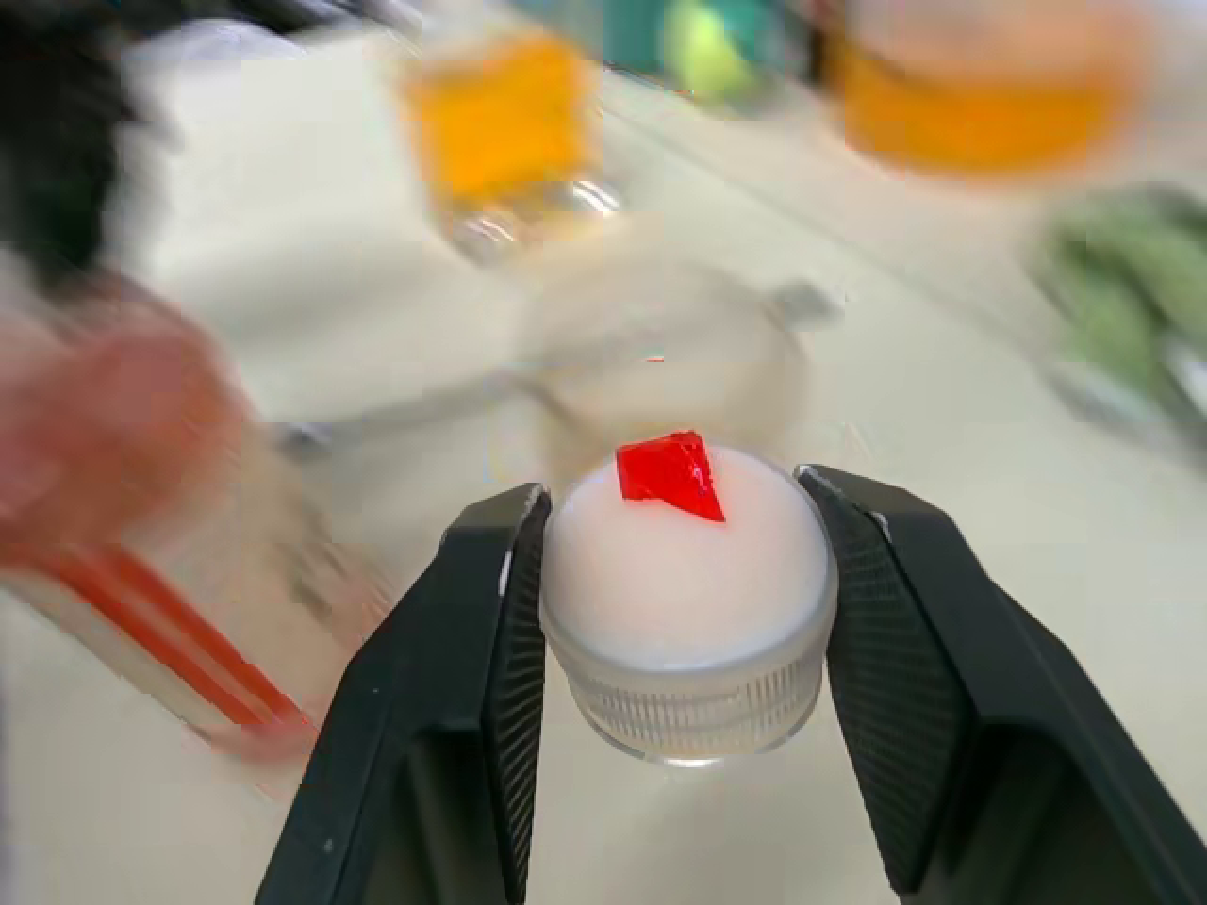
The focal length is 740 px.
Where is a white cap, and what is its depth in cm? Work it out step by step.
Position in the image: (685, 621)
Edges: (543, 629), (836, 586)
Size in pixels = √((836 - 543)² + (629 - 586)²) = 296 px
True size ≈ 3.3 cm
Depth = focal length × true size / size in pixels = 740 × 3.3 / 296 = 8.2 cm
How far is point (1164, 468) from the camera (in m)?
0.263
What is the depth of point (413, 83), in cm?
34.0
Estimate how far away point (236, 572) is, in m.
0.168
